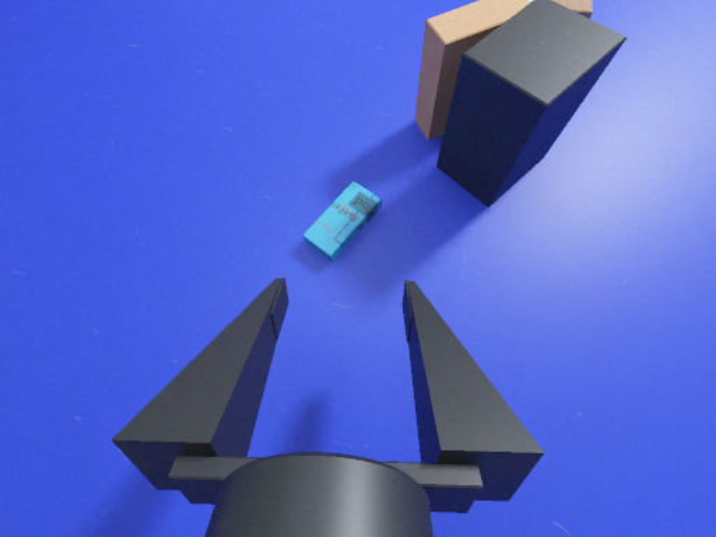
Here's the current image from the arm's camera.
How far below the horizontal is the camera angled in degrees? 69
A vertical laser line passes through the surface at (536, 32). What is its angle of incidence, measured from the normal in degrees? 0
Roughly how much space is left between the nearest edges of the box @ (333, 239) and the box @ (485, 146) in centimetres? 5.7
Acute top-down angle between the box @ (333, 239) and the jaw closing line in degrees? 52
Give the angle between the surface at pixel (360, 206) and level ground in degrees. 1
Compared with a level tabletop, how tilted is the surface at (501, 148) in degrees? 90
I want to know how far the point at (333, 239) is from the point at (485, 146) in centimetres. 11.7
